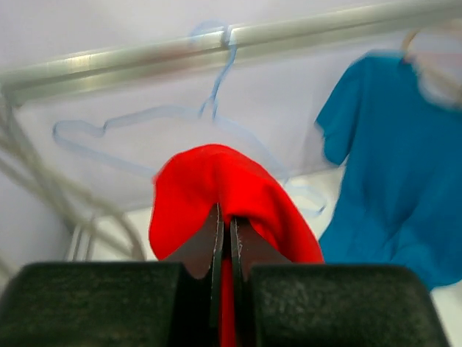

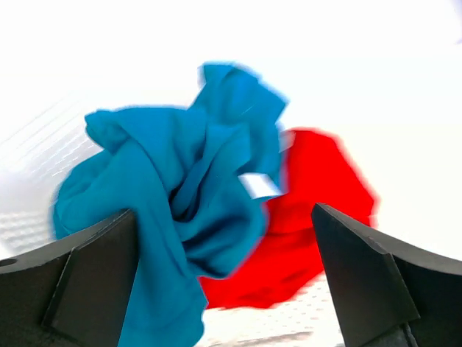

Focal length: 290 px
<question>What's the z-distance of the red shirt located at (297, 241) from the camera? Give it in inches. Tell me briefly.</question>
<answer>Its depth is about 11.2 inches.</answer>
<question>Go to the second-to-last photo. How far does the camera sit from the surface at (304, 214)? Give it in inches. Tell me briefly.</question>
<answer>30.7 inches from the camera.</answer>
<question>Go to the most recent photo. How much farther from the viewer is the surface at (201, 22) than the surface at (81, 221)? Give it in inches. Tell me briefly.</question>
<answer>My estimate is 13.1 inches.</answer>
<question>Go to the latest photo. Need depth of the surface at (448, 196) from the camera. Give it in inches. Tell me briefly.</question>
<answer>I'd estimate 20.7 inches.</answer>
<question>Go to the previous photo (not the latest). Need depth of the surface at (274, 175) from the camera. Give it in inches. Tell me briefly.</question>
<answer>I'd say 34.6 inches.</answer>
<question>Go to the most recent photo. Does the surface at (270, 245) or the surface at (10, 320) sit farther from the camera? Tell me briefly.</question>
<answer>That would be the surface at (270, 245).</answer>
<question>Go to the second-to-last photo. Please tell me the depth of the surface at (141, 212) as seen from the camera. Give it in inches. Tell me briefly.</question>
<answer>About 33.5 inches from the camera.</answer>
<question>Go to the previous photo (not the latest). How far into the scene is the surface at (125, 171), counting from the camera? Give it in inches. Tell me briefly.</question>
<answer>I'd estimate 30.2 inches.</answer>
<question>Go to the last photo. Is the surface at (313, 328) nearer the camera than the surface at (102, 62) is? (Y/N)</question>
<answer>N</answer>
